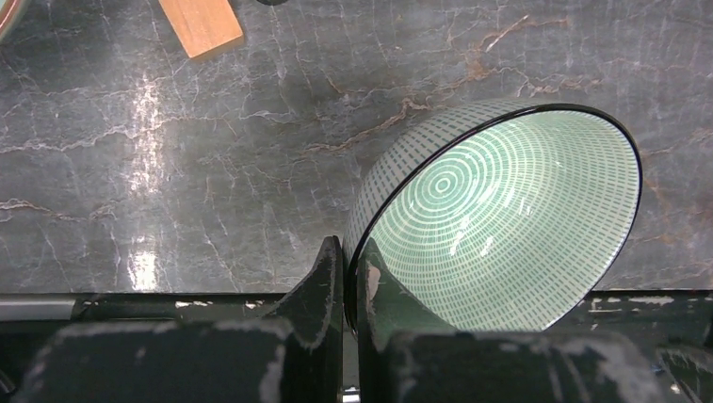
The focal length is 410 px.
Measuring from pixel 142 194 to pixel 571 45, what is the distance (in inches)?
10.07

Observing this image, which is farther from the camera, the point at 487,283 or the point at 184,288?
the point at 184,288

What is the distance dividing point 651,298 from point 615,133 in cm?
25.9

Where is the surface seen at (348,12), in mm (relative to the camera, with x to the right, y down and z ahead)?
(-4, -95, 204)

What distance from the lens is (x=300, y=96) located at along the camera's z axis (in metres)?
0.206

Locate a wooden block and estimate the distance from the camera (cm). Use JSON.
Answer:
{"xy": [201, 15], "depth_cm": 16.4}

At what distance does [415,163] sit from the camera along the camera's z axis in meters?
0.107

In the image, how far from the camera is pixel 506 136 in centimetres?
14.5

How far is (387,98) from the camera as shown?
21.9 cm

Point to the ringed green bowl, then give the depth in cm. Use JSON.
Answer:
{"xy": [502, 219], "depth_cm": 17.2}

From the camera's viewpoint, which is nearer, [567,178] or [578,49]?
[567,178]

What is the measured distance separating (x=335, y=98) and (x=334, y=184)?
4.5cm

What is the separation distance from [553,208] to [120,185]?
0.194 meters

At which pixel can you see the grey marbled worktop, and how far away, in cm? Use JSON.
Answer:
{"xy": [234, 158], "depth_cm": 20.4}

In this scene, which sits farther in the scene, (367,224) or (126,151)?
(126,151)

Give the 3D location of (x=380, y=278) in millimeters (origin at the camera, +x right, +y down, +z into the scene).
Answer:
(6, 20, 104)

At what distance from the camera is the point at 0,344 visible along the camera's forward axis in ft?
0.611

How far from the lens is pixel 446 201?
16.4cm

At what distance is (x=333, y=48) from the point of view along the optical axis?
0.206m

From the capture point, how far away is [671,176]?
0.955 ft
